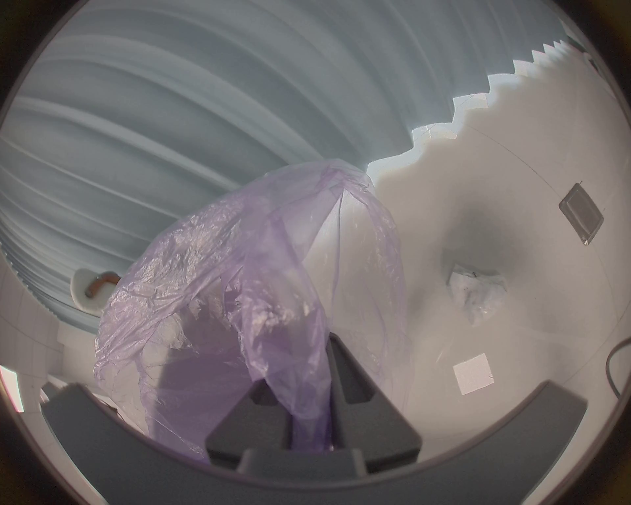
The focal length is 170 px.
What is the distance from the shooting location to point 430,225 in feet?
1.222

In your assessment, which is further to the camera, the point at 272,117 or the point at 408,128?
the point at 408,128

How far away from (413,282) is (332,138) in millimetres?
451

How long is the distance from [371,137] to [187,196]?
610mm

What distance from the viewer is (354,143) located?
48.5cm

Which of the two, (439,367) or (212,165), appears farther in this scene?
(212,165)

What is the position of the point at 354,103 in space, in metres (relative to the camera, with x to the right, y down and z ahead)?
(0.103, -0.390, 0.350)

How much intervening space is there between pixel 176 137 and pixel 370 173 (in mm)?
603

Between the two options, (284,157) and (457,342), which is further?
(284,157)

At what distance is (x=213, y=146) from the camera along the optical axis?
0.364m

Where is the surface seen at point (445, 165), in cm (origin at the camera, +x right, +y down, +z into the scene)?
(35.9, -24.0, 36.4)

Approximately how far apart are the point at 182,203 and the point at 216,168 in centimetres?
19.3

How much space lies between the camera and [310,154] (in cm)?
43.9

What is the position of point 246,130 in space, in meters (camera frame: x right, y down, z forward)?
(-0.192, -0.345, 0.395)

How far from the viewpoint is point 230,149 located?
1.297ft

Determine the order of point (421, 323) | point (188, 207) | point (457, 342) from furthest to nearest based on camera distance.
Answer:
point (188, 207) > point (421, 323) > point (457, 342)

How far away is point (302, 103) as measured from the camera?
0.361 m

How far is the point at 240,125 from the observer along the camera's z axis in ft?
1.244

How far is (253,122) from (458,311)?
2.201 ft

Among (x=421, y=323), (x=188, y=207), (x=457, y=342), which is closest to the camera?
(x=457, y=342)

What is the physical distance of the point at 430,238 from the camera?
367 millimetres

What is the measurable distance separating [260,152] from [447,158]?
21.17 inches

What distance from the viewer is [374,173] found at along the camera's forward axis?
0.550 meters
